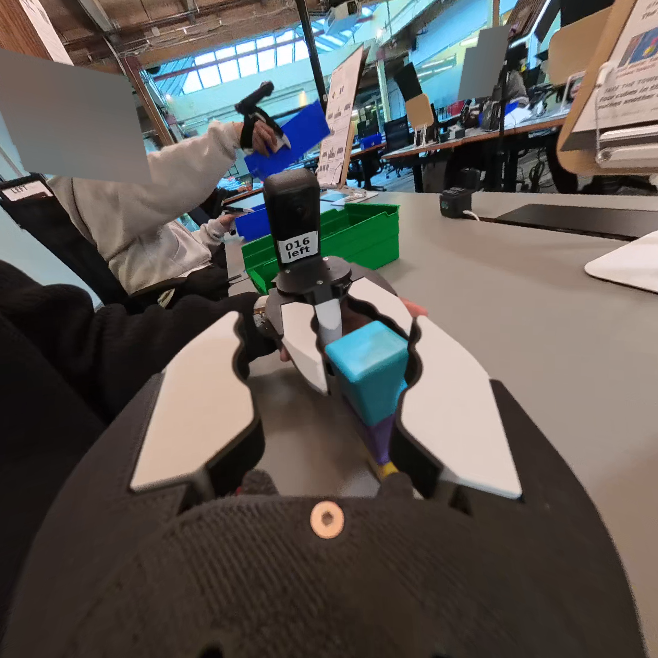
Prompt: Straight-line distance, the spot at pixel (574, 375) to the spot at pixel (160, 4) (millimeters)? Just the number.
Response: 6930

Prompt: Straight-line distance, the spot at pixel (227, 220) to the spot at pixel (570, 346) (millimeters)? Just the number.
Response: 1318

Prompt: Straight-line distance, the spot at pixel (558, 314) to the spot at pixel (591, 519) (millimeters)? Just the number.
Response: 339

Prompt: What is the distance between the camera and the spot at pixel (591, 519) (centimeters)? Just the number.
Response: 5.5

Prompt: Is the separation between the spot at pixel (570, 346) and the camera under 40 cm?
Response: yes

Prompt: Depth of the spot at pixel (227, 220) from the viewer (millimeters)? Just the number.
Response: 1262

